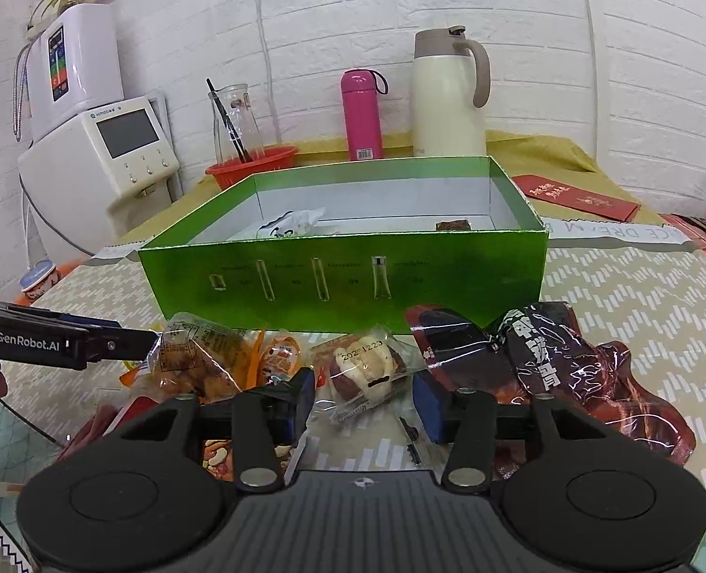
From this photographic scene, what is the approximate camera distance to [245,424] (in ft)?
0.244

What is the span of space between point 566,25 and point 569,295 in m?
0.608

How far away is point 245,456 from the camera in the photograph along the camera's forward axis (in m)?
0.062

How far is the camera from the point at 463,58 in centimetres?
46.4

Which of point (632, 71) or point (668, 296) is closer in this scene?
point (668, 296)

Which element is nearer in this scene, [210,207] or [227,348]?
[227,348]

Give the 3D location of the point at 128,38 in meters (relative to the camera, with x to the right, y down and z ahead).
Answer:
(-0.596, -0.648, 0.616)

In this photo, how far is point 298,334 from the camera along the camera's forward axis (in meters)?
0.235

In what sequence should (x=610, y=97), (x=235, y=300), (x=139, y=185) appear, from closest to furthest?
(x=235, y=300) < (x=610, y=97) < (x=139, y=185)

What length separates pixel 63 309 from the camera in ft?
1.081

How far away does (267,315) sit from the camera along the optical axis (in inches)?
9.25

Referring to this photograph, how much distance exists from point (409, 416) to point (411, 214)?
10.58 inches

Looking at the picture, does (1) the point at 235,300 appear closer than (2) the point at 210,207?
Yes

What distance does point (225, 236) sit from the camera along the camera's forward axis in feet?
1.159

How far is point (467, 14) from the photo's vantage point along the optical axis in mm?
495

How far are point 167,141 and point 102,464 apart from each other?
88.5 cm

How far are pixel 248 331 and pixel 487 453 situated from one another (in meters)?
0.208

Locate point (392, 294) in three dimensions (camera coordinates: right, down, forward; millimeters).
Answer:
(23, 5, 205)

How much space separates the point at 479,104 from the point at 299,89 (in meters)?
0.374

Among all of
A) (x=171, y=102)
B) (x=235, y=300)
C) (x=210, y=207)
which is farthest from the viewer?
(x=171, y=102)

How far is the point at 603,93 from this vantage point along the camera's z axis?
0.490 meters

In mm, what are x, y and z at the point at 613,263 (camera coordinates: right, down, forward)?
(230, -21, 252)

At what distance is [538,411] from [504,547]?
4.6 cm
